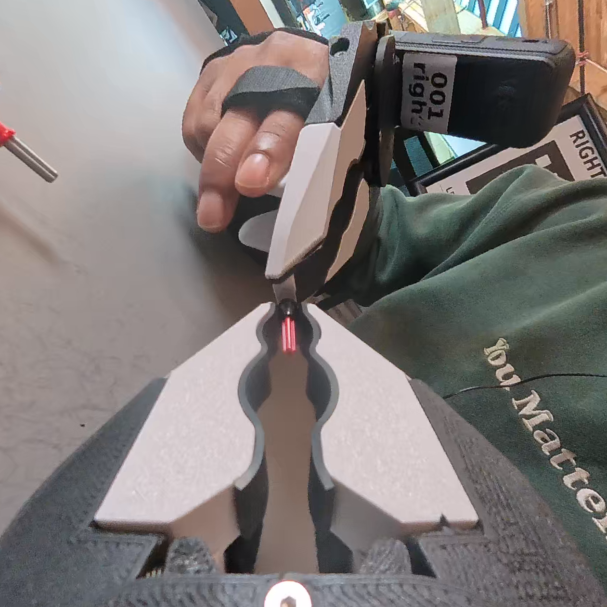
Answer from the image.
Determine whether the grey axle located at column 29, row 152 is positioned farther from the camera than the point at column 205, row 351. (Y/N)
Y.
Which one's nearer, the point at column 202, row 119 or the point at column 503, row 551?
The point at column 503, row 551.
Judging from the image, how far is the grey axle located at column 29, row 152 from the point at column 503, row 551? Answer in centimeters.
About 16.3 centimeters.
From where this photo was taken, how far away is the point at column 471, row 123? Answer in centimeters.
About 22.5 centimeters.
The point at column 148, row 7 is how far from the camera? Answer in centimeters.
About 35.2 centimeters.
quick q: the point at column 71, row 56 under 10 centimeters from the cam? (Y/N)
N.
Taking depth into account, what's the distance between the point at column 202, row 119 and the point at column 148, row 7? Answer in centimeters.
About 24.0 centimeters.
